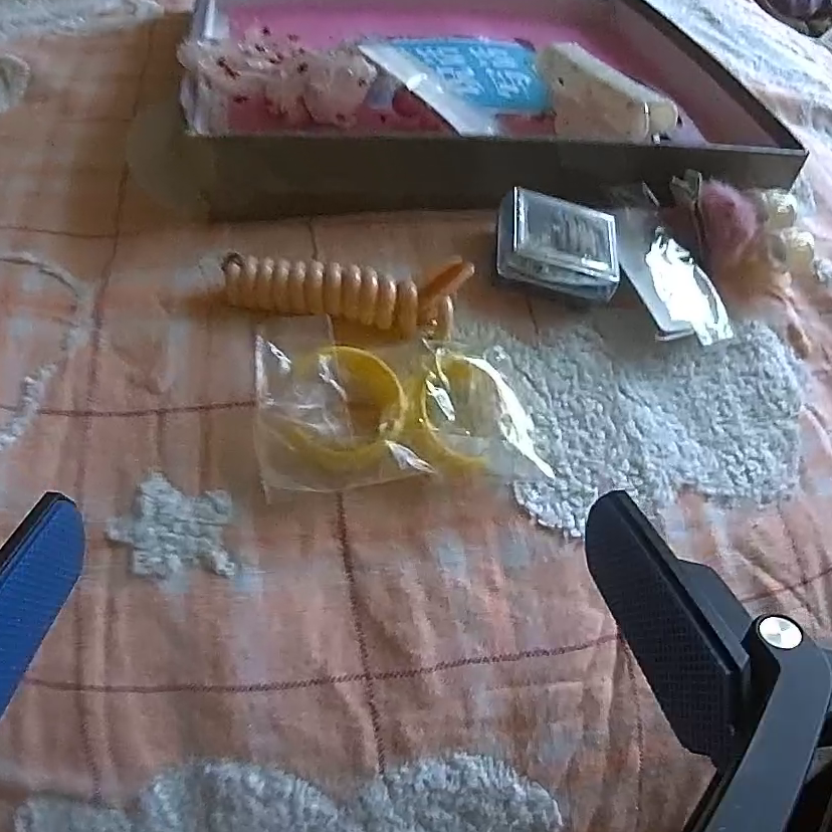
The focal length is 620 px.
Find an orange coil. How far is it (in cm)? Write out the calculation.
Location: (294, 287)
Edge pixels: (224, 292), (451, 298)
Span in the image = sqrt((451 - 224)^2 + (298 - 292)^2) = 227 px
True span: about 7.3 cm
Depth = focal length * true span / span in the image = 620 * 7.3 / 227 = 19.9 cm
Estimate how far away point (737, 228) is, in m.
0.219
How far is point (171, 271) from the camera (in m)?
0.215
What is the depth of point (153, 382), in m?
0.187
